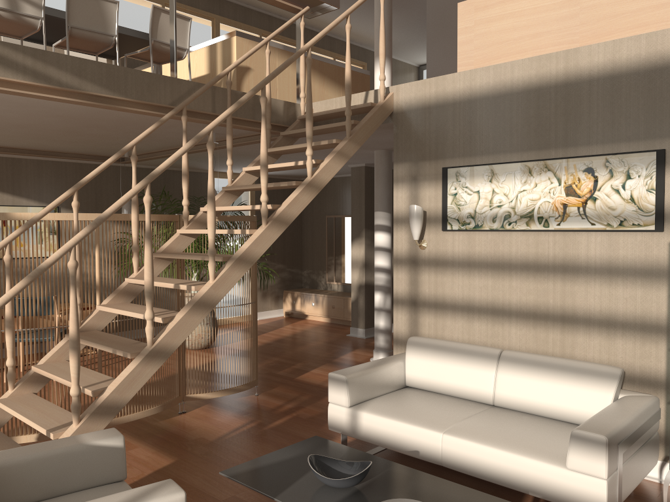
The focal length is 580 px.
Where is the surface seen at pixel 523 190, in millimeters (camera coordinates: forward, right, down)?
(4031, 1307, -420)

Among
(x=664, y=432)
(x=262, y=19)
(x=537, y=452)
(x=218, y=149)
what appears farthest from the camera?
(x=262, y=19)

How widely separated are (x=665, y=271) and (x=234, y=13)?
7741mm

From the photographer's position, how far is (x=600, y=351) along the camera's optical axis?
12.2ft

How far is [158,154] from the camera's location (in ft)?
23.5

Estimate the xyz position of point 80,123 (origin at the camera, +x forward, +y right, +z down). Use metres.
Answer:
(5.23, -2.29, -1.15)

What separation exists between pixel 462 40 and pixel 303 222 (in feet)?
20.0

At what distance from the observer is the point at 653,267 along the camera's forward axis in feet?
11.5

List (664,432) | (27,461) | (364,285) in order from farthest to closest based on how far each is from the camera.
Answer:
(364,285), (664,432), (27,461)

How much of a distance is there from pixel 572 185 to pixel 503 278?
80cm

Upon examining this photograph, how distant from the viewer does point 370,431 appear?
360 centimetres

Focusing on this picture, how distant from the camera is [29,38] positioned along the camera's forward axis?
568 cm

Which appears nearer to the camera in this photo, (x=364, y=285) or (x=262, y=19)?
(x=364, y=285)

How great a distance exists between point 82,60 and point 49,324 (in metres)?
3.59

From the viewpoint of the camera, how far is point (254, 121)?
16.6 feet

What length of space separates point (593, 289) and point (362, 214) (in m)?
4.50

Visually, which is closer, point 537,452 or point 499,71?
point 537,452

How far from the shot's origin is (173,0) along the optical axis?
447 centimetres

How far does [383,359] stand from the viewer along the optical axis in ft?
13.7

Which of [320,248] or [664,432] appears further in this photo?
[320,248]

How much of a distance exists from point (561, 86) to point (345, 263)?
6097mm

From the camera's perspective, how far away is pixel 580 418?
3.32m

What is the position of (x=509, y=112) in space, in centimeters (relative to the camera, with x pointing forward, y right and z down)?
(409, 123, -98)
